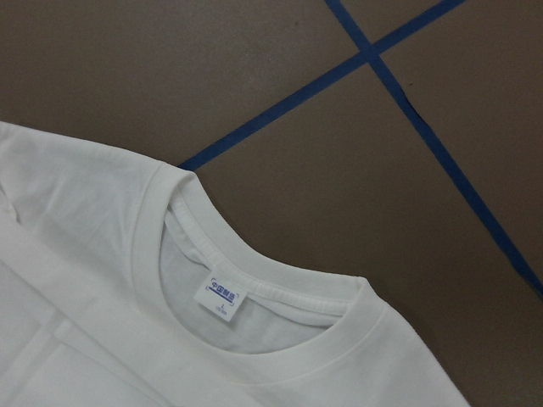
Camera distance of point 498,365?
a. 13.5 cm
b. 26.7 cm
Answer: b. 26.7 cm
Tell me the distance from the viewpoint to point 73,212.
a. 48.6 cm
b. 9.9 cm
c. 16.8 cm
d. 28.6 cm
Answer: d. 28.6 cm
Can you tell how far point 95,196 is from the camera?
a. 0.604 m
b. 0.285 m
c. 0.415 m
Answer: b. 0.285 m
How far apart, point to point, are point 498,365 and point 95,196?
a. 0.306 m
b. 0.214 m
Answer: a. 0.306 m
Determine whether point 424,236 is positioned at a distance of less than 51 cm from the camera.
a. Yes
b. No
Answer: a. Yes
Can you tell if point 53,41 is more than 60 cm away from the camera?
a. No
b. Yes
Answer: a. No
